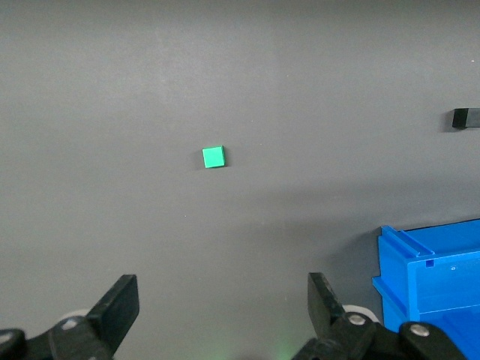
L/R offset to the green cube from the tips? 1.7 inches to the left, roughly.
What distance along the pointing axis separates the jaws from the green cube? It's 15.0 inches.
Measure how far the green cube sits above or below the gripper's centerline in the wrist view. 3.0 inches up.
